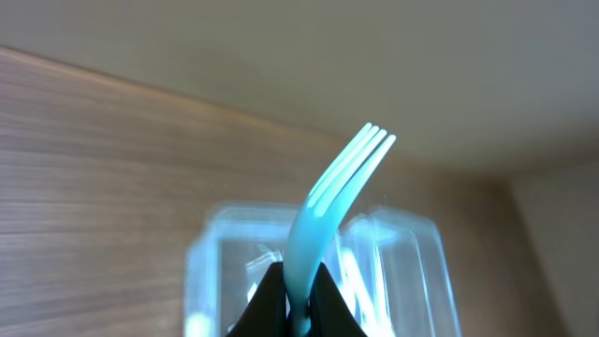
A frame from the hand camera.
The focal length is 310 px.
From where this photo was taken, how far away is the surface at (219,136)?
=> About 38.8 centimetres.
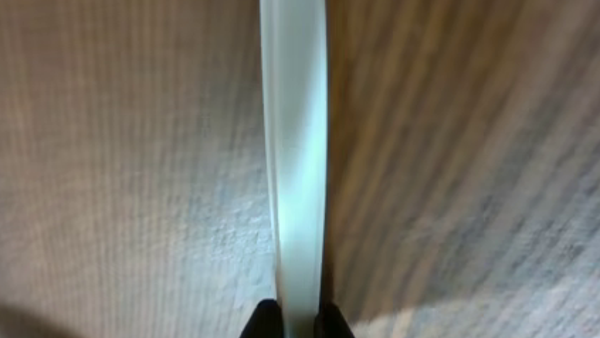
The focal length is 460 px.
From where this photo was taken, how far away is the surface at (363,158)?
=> About 7.9 centimetres.
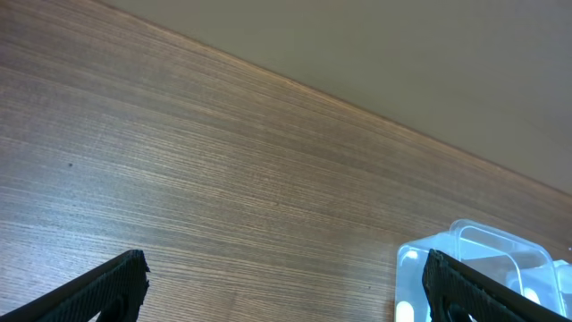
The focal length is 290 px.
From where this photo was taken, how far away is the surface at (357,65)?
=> About 35.4 centimetres.
